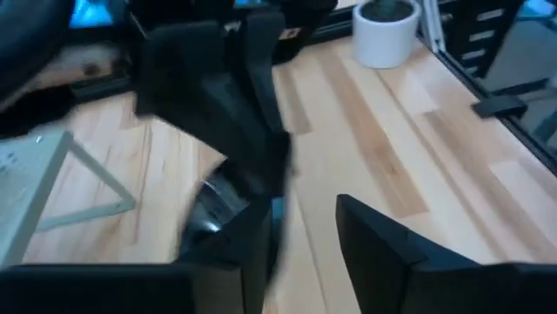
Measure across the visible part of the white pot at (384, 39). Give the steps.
Physical span ≈ 9.2 cm
Edge pixels: (353, 34), (415, 34)
Apparent span = 415 - 353 = 62 px
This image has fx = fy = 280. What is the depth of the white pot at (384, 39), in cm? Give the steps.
Distance from the camera = focal length * physical span / apparent span = 280 * 9.2 / 62 = 41.5 cm
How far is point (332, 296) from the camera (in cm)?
26.4
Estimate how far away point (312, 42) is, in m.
0.529
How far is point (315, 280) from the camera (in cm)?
27.6
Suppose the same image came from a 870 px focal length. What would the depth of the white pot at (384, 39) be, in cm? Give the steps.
Distance from the camera = focal length * physical span / apparent span = 870 * 9.2 / 62 = 129.1 cm
